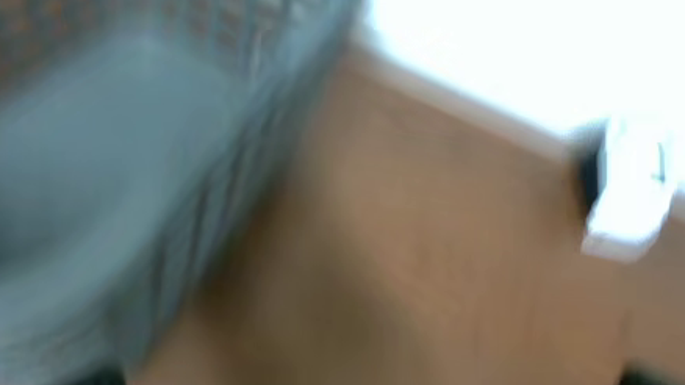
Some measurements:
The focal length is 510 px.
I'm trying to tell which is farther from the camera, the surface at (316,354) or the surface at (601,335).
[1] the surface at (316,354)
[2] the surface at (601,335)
[2] the surface at (601,335)
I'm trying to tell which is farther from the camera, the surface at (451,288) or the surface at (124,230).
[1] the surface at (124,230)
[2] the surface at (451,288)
[2] the surface at (451,288)
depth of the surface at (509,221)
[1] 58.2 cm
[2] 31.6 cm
[1] 58.2 cm
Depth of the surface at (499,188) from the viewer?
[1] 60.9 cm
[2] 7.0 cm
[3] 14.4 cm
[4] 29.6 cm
[1] 60.9 cm
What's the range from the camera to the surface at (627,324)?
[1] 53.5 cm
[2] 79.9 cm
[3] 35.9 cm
[1] 53.5 cm
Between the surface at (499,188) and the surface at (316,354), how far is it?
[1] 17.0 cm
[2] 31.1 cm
[2] 31.1 cm
